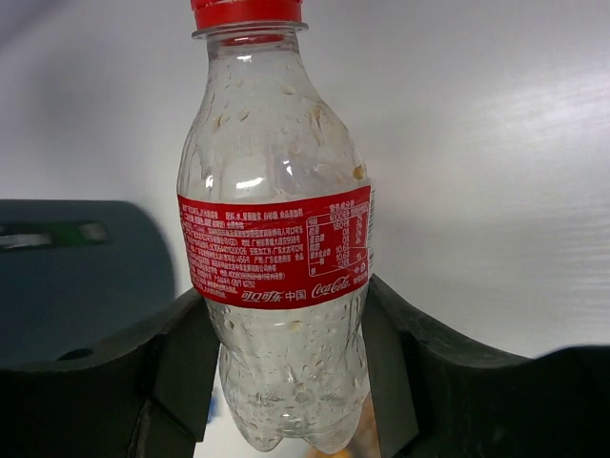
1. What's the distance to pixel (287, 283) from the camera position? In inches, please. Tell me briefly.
In this image, the depth of pixel (287, 283) is roughly 4.4 inches.
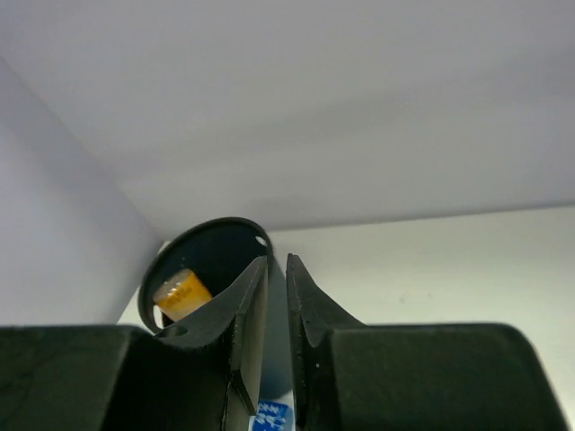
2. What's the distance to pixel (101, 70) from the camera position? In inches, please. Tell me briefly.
In this image, the depth of pixel (101, 70) is roughly 26.5 inches.
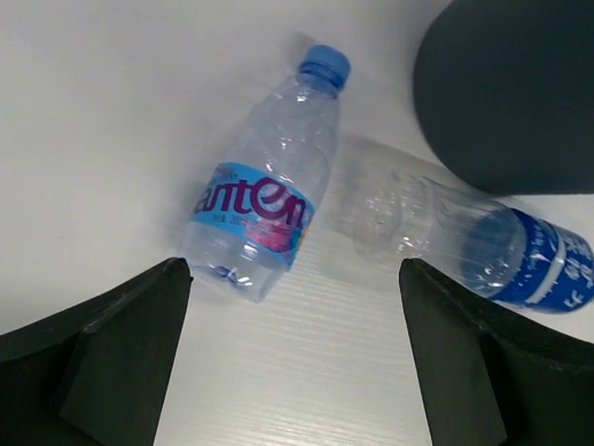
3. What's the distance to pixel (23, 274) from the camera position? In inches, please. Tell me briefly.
In this image, the depth of pixel (23, 274) is roughly 10.5 inches.
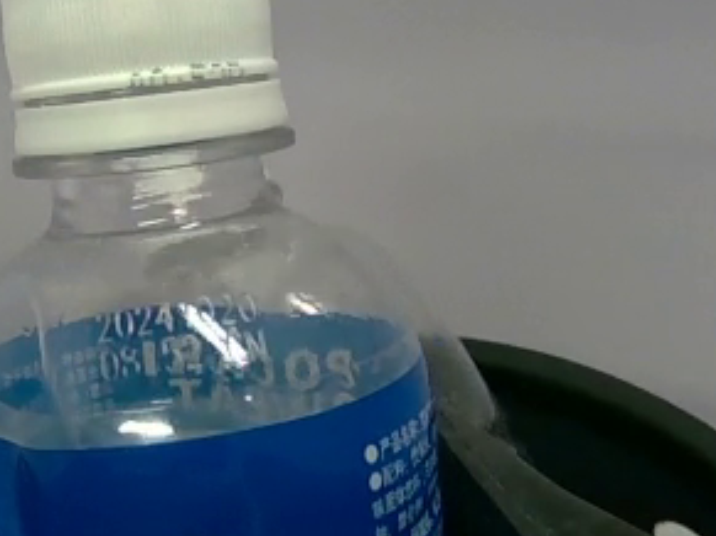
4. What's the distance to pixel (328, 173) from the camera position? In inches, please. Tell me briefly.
In this image, the depth of pixel (328, 173) is roughly 20.2 inches.
